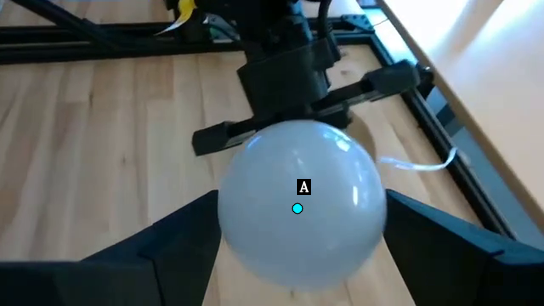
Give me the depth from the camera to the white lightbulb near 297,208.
8.8 centimetres
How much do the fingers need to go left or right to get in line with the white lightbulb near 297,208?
left: 0.4 centimetres
